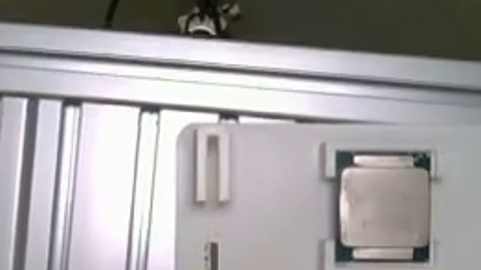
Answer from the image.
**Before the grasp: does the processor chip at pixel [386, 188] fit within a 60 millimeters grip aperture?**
yes

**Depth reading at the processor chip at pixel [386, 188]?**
about 342 millimeters

